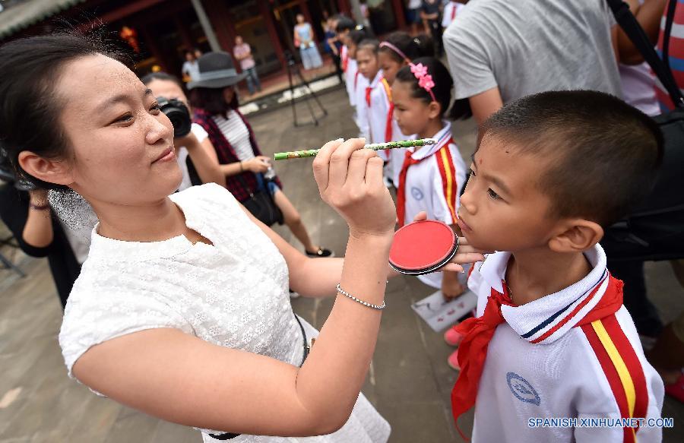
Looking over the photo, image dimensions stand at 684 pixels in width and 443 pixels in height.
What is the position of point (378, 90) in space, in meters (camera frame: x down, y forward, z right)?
(-1.27, 3.68, 0.36)

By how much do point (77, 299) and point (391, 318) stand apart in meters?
2.23

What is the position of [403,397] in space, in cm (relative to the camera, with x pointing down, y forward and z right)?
(107, 231, 37)

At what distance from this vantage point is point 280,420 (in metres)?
0.83

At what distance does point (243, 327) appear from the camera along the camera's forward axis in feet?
3.63

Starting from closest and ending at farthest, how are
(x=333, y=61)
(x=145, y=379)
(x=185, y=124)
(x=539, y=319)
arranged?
(x=145, y=379)
(x=539, y=319)
(x=185, y=124)
(x=333, y=61)

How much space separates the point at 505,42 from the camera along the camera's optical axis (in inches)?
68.7

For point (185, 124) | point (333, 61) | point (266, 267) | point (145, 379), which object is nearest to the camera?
point (145, 379)

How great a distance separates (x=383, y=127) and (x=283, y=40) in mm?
11311

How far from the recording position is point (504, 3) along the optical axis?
175cm

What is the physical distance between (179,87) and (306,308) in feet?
6.47

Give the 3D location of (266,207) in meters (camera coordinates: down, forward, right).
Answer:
(-0.11, 2.93, -0.58)

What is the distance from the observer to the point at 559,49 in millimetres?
1765

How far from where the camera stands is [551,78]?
1.80 meters

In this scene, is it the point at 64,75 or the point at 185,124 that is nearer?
the point at 64,75

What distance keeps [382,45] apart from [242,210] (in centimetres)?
268

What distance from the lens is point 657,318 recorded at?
6.57ft

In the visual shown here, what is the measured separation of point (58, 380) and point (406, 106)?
12.4 feet

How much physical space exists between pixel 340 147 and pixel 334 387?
52 centimetres

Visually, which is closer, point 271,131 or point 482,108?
point 482,108

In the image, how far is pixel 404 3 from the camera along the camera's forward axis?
13.3m

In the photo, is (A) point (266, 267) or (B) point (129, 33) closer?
(A) point (266, 267)

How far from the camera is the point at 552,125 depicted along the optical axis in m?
0.96
